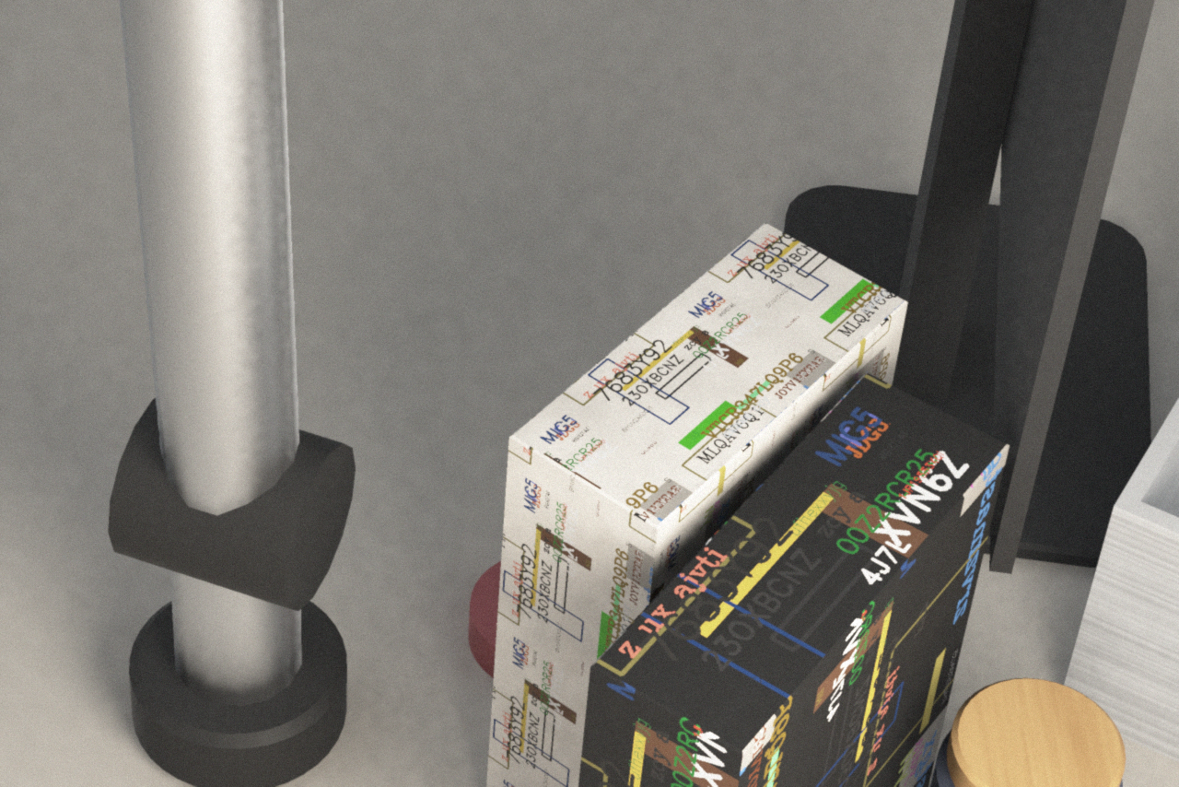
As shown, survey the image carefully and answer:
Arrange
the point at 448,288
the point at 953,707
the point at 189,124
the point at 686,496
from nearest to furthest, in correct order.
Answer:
the point at 189,124, the point at 686,496, the point at 953,707, the point at 448,288

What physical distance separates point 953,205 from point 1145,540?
18.4 cm

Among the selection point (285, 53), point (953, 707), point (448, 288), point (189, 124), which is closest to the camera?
point (189, 124)

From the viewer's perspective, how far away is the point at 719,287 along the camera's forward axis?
3.427 ft

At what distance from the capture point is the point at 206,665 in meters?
1.106

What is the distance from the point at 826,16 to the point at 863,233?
0.178 meters

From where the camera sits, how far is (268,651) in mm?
1103

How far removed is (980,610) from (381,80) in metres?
0.423

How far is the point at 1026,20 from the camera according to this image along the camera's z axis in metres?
1.152

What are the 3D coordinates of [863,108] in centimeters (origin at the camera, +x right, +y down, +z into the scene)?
(13.6, -14.1, 145.5)

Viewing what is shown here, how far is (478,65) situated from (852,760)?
0.547 meters

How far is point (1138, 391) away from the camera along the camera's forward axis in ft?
4.300

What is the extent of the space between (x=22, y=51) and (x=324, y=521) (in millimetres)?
469

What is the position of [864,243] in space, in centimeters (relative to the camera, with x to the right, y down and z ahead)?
(12.8, -7.0, 136.9)

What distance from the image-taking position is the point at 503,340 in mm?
1322

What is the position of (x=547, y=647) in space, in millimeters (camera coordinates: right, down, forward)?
(-15, 90, 1041)

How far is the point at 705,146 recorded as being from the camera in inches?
56.18

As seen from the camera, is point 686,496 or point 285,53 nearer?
point 686,496

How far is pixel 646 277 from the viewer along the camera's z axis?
1.357 meters

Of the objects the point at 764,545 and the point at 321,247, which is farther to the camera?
the point at 321,247

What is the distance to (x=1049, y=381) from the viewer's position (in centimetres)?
97.6

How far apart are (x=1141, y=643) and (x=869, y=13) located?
47.4 centimetres
